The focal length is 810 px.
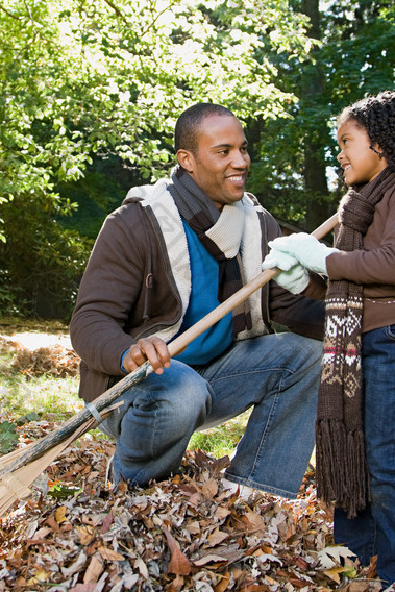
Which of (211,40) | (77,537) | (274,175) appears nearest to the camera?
(77,537)

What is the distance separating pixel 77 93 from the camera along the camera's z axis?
800cm

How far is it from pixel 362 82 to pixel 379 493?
35.2 feet

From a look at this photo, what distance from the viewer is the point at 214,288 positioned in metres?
3.13

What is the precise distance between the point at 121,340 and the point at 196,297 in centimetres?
44

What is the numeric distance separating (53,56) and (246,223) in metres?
5.70

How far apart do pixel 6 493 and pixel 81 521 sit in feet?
0.94

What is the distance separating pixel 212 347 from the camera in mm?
3165

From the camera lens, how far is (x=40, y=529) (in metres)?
2.66

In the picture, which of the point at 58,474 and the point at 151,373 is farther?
the point at 58,474

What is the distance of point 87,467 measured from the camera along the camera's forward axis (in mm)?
3446

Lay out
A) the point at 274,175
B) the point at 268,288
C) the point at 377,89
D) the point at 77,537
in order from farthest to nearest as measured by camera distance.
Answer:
the point at 274,175 > the point at 377,89 > the point at 268,288 > the point at 77,537

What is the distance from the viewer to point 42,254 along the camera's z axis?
10.7 metres

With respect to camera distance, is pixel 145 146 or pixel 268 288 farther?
pixel 145 146

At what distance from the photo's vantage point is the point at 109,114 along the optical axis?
26.3 feet

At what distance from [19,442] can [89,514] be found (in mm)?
1251

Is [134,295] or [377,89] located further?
[377,89]

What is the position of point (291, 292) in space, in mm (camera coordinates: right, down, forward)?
(347, -17, 3060)

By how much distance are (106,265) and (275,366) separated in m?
0.75

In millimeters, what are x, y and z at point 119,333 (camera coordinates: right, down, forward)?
(-268, 125, 2783)

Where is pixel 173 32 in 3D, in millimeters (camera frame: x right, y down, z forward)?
(-272, -3086, 9232)

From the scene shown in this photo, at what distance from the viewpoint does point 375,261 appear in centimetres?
258

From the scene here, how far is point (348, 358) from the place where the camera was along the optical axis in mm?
2696
